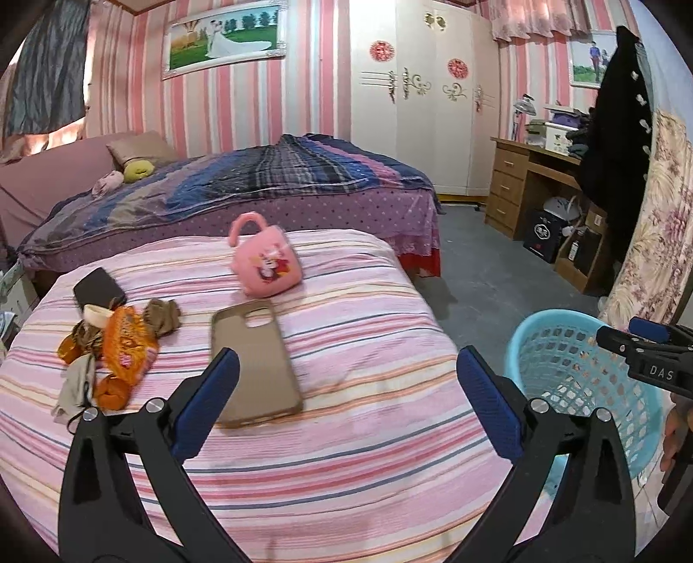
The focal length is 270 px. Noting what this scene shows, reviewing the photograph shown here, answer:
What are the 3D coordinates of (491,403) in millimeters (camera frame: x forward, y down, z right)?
(74, 44, 49)

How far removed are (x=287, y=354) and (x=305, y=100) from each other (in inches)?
109.13

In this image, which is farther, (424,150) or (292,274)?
(424,150)

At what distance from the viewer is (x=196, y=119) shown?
2.099m

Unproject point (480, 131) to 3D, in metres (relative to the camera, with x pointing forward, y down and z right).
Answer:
(2.133, -1.422, 1.330)

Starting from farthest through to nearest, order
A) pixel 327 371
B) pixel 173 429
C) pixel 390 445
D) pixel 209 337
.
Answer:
1. pixel 209 337
2. pixel 327 371
3. pixel 390 445
4. pixel 173 429

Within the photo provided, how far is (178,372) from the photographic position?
0.694ft

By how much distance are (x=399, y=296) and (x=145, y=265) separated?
406 millimetres

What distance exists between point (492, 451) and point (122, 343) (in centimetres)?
34.3

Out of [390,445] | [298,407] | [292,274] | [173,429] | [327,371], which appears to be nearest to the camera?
[173,429]

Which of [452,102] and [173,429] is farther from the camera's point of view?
[452,102]

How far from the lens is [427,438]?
164mm

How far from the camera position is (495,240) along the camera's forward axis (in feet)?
5.646

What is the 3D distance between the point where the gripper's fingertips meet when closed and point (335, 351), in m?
0.116

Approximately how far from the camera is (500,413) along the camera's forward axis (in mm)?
67

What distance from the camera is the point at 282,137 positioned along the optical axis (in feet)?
7.820

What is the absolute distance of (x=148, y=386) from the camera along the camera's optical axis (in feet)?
0.627

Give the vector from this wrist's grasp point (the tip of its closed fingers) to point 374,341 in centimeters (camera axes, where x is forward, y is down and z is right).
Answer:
(11.7, 2.8, 2.7)

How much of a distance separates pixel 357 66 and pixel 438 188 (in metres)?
1.372

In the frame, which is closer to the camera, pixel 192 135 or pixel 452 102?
pixel 452 102

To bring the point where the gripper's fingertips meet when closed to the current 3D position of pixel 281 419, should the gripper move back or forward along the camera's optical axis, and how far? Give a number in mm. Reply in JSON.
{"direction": "forward", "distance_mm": 52}

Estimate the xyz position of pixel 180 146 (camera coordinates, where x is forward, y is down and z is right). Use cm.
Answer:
(219.3, -136.1, -174.7)

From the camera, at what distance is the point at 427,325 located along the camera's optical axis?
0.897 ft

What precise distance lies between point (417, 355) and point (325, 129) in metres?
2.764

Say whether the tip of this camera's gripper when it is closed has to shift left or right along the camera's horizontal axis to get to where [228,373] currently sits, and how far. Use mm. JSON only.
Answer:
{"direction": "left", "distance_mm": 48}

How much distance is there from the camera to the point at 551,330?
0.903 ft

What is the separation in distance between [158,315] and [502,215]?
2.199 metres
